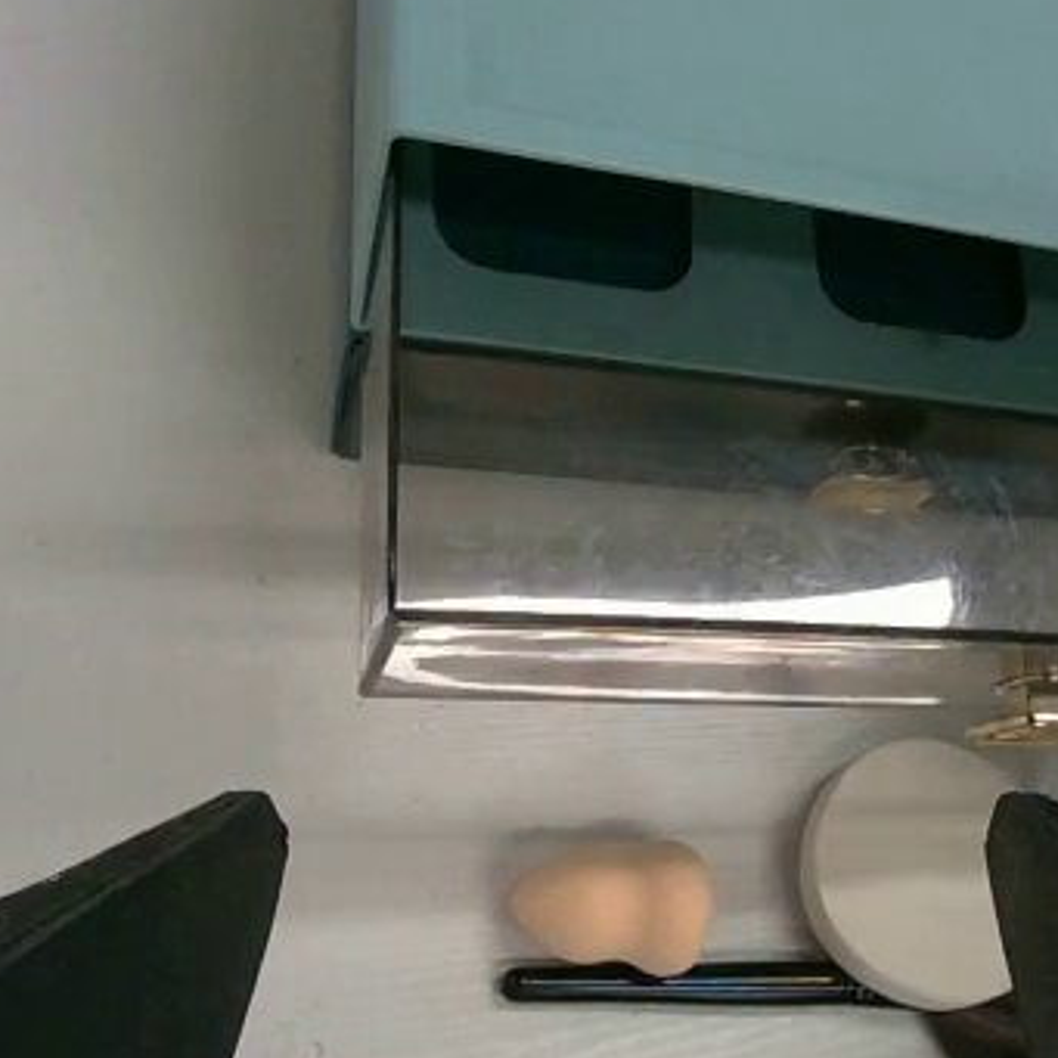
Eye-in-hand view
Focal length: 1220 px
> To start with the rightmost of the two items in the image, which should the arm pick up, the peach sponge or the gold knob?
the gold knob
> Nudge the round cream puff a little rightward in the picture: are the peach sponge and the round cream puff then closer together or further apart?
further apart
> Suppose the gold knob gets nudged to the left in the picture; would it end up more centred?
yes
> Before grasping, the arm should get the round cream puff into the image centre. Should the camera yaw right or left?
right
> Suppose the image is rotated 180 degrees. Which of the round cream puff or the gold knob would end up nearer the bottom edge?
the gold knob
